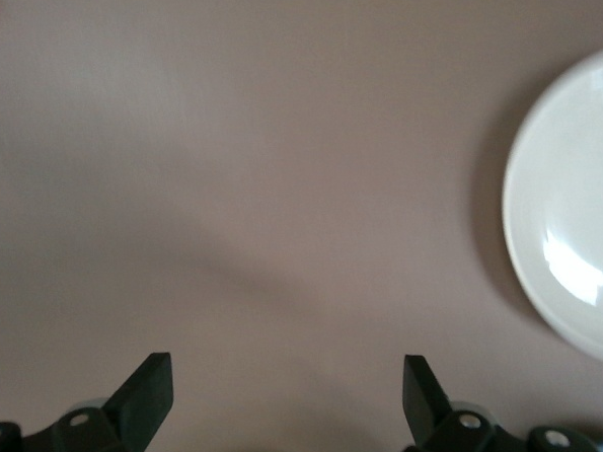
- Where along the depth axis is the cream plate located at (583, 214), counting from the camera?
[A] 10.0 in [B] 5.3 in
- A
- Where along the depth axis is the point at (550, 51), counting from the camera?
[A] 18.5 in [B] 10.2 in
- B
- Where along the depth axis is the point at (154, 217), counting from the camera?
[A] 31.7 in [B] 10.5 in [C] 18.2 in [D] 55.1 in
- B
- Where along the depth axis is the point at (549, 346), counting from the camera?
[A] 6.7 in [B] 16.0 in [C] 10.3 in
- C
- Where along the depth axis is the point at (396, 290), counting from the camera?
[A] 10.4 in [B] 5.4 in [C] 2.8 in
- A
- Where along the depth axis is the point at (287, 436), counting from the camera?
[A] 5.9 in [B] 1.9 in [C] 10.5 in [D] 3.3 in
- C
